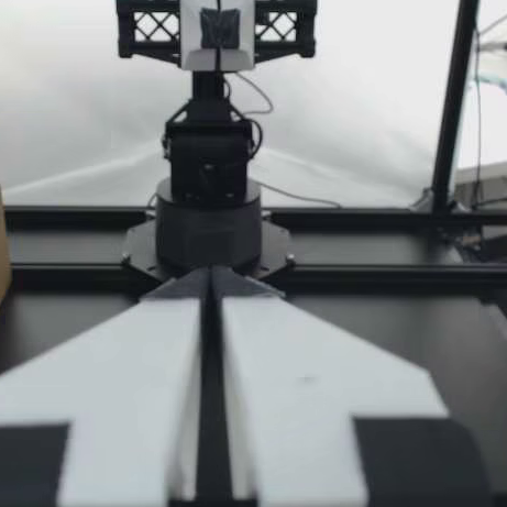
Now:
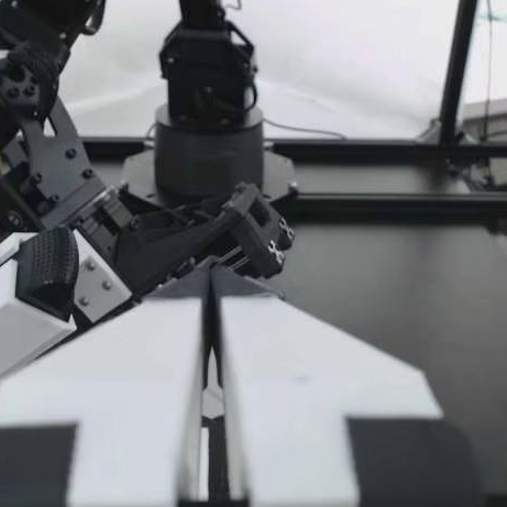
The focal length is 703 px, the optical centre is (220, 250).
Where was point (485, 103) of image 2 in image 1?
[476, 169]
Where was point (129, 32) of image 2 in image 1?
[130, 102]
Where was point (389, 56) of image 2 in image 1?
[382, 127]
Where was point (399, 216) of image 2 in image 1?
[394, 286]
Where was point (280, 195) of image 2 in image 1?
[278, 267]
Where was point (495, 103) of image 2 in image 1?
[486, 168]
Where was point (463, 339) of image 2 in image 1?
[457, 415]
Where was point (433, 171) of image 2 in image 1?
[427, 240]
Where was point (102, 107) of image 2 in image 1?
[104, 174]
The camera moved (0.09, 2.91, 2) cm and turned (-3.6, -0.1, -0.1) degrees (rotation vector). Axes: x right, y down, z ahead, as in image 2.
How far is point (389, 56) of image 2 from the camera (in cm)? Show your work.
In image 1: (382, 127)
Lens distortion: small
With the camera's turn undone = (382, 127) rotated by (3.6, 0.1, 0.1) degrees = (386, 81)
Parallax in y = 81 − 56 = 25 px
Pixels from centre = 81 − 250 = -169 px
Depth = (focal length × move down − pixels from centre × move ahead) ÷ parallax = (703 × 2.91 − (-169) × 2) ÷ 25 = (2045.73 − (-338)) ÷ 25 = 2383.73 ÷ 25 = 95.3 cm
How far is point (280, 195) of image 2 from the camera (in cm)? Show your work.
In image 1: (278, 267)
Lens distortion: small
With the camera's turn undone = (278, 267) rotated by (3.6, 0.1, 0.1) degrees = (279, 223)
Parallax in y = 223 − 195 = 28 px
Pixels from centre = 223 − 250 = -27 px
Depth = (focal length × move down − pixels from centre × move ahead) ÷ parallax = (703 × 2.91 − (-27) × 2) ÷ 28 = (2045.73 − (-54)) ÷ 28 = 2099.73 ÷ 28 = 75.0 cm
